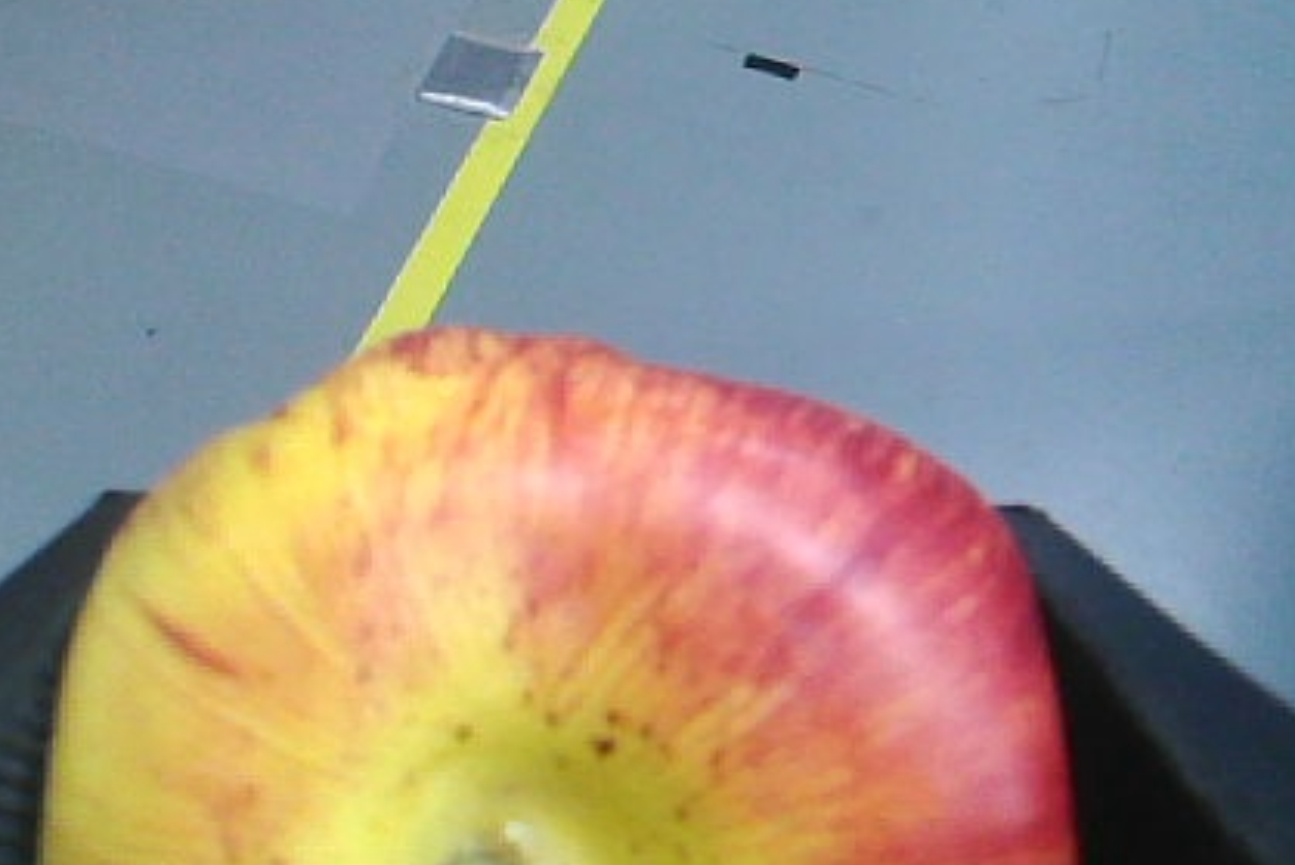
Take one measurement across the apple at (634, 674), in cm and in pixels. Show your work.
True size ≈ 6.3 cm
Edges: (63, 674), (1051, 674)
Size in pixels = 1051 - 63 = 988 px
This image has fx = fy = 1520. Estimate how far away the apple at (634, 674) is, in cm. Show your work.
Distance from the camera = focal length · true size / size in pixels = 1520 · 6.3 / 988 = 9.7 cm
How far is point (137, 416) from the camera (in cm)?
150.5
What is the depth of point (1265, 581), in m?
1.328
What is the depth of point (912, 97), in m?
1.707
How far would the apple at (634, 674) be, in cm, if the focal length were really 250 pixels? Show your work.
Distance from the camera = focal length · true size / size in pixels = 250 · 6.3 / 988 = 1.6 cm
